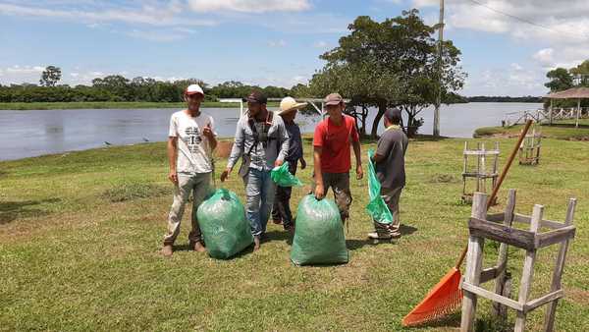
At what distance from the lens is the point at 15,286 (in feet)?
15.4

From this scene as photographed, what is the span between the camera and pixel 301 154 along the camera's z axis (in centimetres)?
680

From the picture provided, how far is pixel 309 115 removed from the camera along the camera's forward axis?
28.1 meters

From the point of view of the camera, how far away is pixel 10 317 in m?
4.04

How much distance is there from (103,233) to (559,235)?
567 centimetres

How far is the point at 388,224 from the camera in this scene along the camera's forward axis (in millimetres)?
6047

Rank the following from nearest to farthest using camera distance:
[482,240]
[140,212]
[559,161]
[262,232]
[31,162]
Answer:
1. [482,240]
2. [262,232]
3. [140,212]
4. [559,161]
5. [31,162]

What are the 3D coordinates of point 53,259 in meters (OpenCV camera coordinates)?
(-2.85, 1.11, 5.44)

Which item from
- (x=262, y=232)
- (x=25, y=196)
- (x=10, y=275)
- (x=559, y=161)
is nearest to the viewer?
(x=10, y=275)

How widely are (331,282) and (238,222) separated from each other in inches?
52.6

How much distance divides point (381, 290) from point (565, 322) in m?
1.61

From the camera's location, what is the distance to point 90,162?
18.5 metres

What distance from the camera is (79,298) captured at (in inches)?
175

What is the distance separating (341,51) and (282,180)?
899 inches

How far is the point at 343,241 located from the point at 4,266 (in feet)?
12.6

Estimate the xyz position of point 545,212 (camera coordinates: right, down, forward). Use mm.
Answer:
(4336, 806, 7945)

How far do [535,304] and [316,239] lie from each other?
7.82 ft

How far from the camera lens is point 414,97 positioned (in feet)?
80.4

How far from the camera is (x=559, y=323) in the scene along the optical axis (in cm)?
396

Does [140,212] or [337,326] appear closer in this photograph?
[337,326]

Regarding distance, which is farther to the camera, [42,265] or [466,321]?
[42,265]

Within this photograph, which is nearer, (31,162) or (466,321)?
(466,321)

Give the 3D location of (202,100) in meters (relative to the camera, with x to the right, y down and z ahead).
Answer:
(-1.10, -0.78, 5.50)
